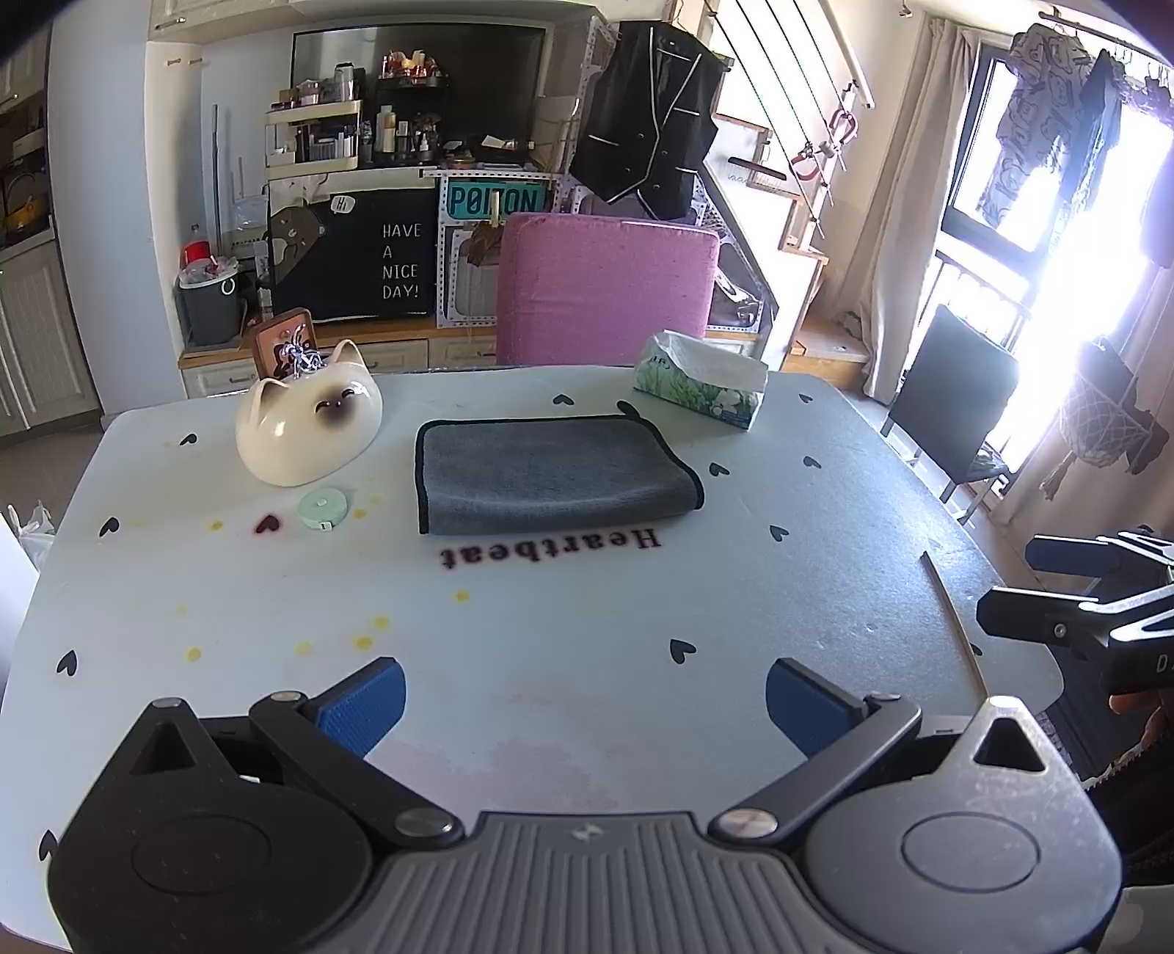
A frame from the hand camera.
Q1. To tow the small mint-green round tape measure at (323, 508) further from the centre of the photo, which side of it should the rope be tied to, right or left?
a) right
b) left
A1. b)

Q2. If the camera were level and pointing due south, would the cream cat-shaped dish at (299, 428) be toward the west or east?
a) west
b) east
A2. b)

